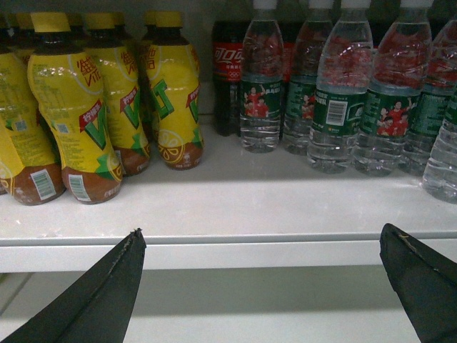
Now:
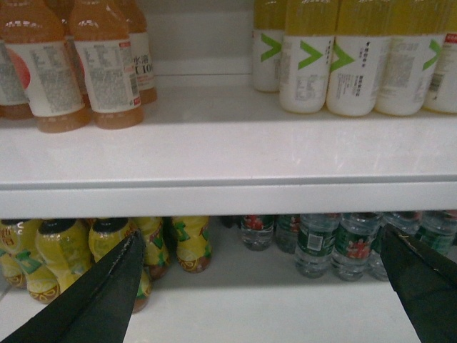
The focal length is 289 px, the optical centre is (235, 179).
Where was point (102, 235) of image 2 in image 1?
[43, 57]
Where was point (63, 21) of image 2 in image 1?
out of view
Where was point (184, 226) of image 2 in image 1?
[166, 88]
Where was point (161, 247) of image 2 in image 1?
[136, 127]
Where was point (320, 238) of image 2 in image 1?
[344, 104]
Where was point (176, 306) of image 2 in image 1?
[155, 197]
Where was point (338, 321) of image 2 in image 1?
[370, 210]
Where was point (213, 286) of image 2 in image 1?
[205, 181]
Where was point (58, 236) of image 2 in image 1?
out of view
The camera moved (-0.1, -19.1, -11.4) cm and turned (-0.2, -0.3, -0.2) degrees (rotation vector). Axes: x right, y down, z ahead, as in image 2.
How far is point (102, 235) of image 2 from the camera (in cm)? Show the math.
Same point in image 1: (43, 57)
Lens distortion: small
Corrected for the turn = (43, 57) rotated by (0.2, 0.3, 0.2) degrees = (45, 56)
Parallax in y = 56 − 235 = -179 px
Pixels from centre = 56 − 179 = -123 px
Depth = (focal length × move down − pixels from centre × move ahead) ÷ parallax = (289 × (-19.1) − (-123) × (-11.4)) ÷ (-179) = (-5519.9 − 1402.2) ÷ (-179) = -6922.1 ÷ (-179) = 38.7 cm
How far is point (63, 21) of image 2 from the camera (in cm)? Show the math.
Same point in image 1: out of view, so can't triangulate
Estimated depth ≈ 37.8 cm
